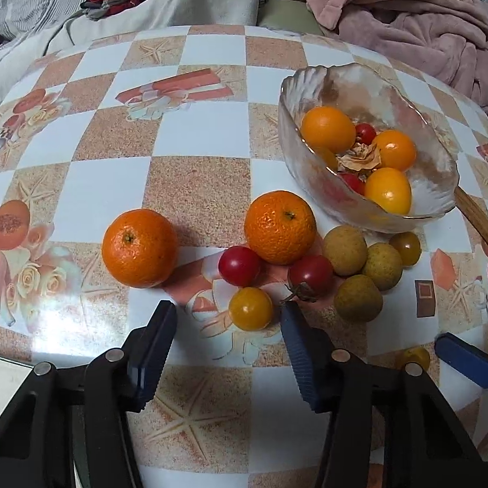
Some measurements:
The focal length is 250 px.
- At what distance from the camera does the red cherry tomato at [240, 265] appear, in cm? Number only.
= 12.0
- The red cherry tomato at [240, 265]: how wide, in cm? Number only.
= 2.0
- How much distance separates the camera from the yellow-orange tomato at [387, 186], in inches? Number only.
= 4.8
